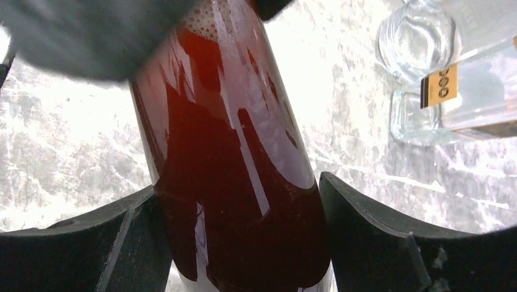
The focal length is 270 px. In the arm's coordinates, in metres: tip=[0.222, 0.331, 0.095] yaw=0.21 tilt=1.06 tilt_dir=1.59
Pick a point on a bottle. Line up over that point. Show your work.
Bottle: at (460, 107)
Where the gripper would land: (253, 177)
Gap right in the image ≈ 0.184 m
Gap up in the image ≈ 0.060 m
Image right, in the arm's axes = (cos(yaw), sin(yaw)) = (cos(0.21), sin(0.21)) = (0.978, 0.208)
Image up, in the arm's axes = (-sin(yaw), cos(yaw)) = (-0.208, 0.978)
Move = gap right × image right + gap up × image up = 0.184 × (0.978, 0.208) + 0.060 × (-0.208, 0.978) = (0.167, 0.097) m
New position = tip + move = (0.222, 0.331) + (0.167, 0.097) = (0.389, 0.428) m
Distance to move = √(0.167² + 0.097²) = 0.193 m
Lined up before the move (within 0.02 m)? 0.193 ≥ 0.02, so no
